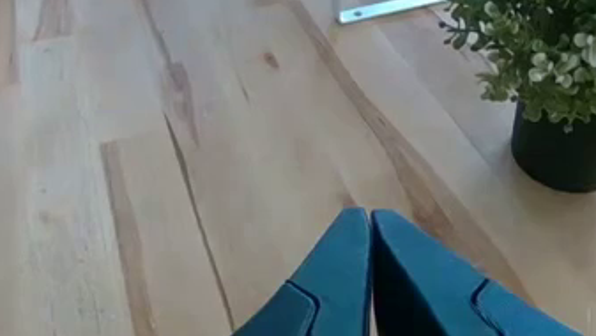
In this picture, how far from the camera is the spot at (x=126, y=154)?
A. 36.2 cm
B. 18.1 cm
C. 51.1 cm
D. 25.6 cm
A

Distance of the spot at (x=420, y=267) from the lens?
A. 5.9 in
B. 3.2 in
B

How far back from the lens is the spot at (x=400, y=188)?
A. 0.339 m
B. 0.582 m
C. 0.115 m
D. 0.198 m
A

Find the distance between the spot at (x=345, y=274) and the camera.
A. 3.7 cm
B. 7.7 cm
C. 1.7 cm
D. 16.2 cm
B

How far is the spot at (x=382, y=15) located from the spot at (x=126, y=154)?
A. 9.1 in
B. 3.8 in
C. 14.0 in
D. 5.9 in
A

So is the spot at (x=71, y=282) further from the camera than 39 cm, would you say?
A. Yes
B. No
B

